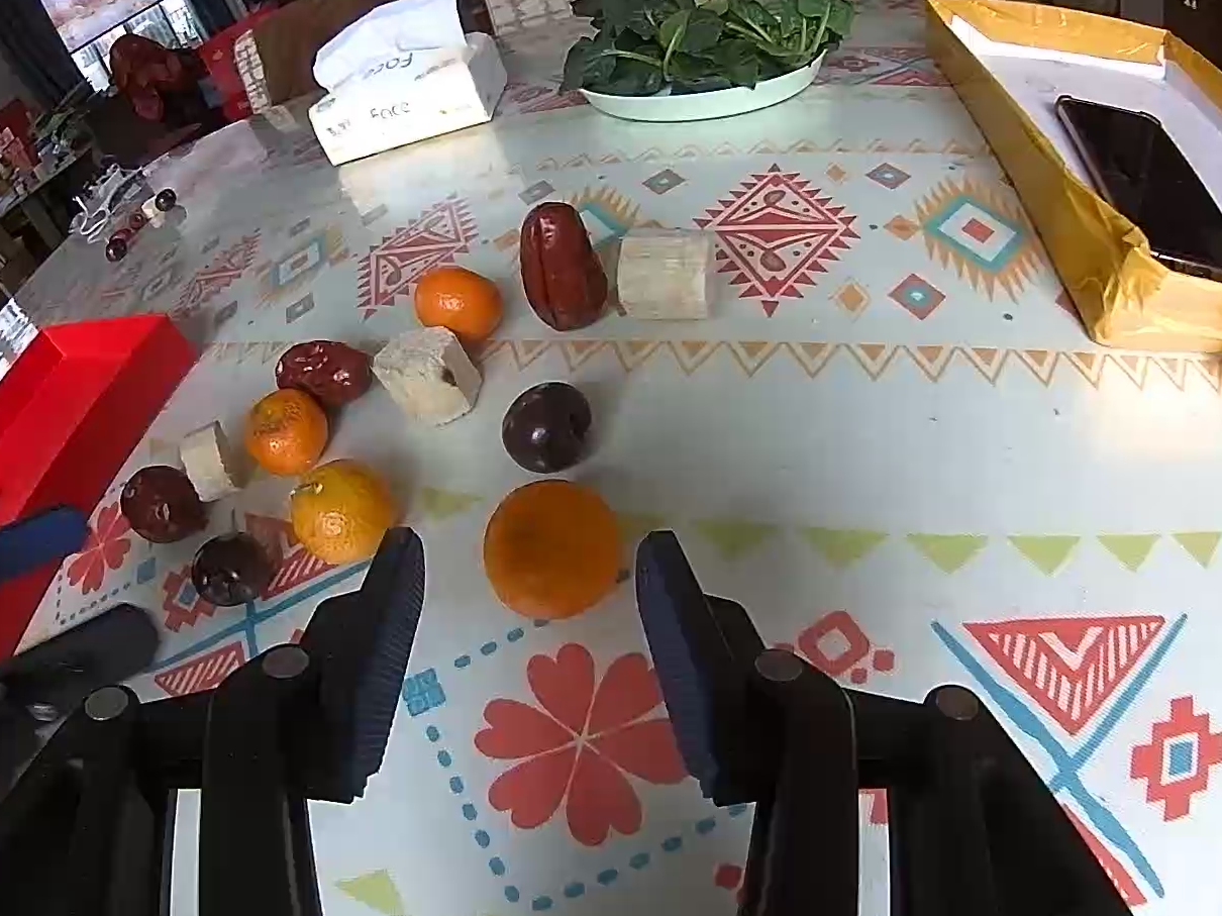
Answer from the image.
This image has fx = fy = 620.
Plotting raw top-origin pixel (x, y) centers on a standard y-up chart, which point sits nearer the chart's bottom, the orange at (548, 536) or the wrinkled date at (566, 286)?
1) the wrinkled date
2) the orange
1
Would the lens need a longer focus distance for the wrinkled date than for the orange at (548, 536)?
1) yes
2) no
1
If the screen darkens row by row starting at the top, which of the wrinkled date or the orange at (548, 536) goes dark first?
1) the wrinkled date
2) the orange
1
Does the wrinkled date miss out on being the less distant of it and the orange at (548, 536) from the lens?
1) no
2) yes
2
